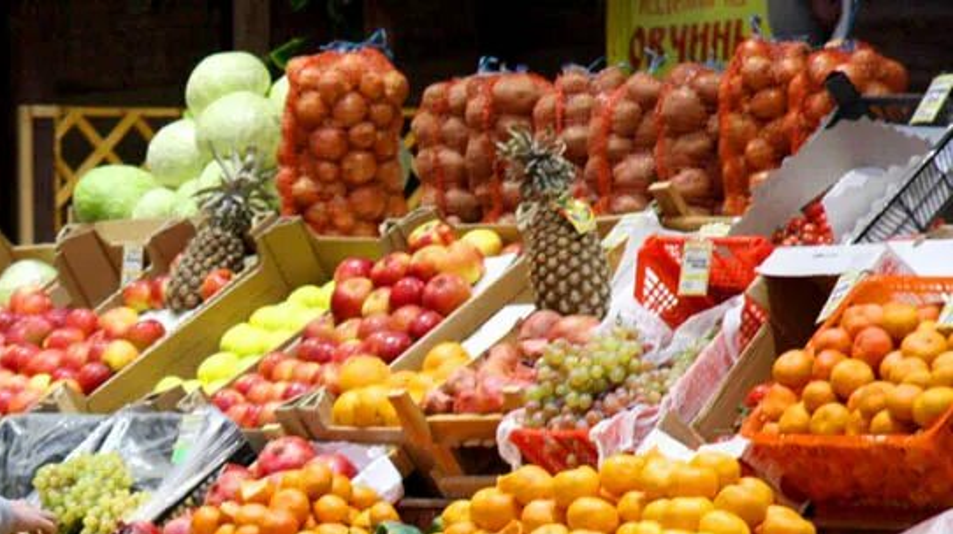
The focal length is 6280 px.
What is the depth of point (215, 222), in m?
14.375
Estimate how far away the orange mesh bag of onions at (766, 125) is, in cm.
1227.3
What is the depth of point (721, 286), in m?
11.102
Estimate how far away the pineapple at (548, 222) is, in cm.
1187.5
